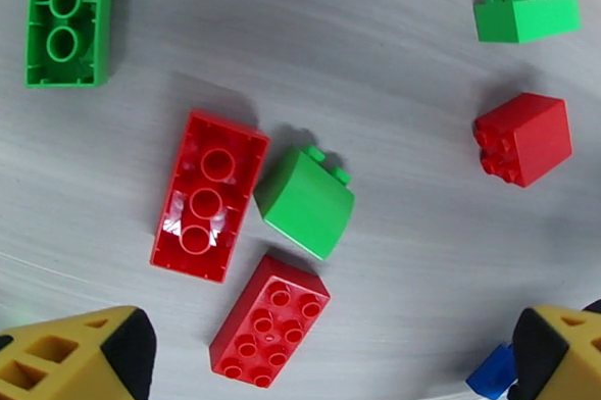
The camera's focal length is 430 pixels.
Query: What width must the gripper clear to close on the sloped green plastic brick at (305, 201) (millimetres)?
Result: It measures about 38 mm.
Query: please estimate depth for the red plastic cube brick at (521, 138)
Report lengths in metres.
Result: It's roughly 0.186 m from the lens.
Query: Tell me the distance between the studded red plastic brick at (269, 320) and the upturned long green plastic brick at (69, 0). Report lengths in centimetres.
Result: Roughly 15.7 cm.
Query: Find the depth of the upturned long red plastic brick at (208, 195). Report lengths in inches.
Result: Depth: 6.4 in.
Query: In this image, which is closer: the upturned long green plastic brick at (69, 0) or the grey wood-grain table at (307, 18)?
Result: The upturned long green plastic brick is nearer.
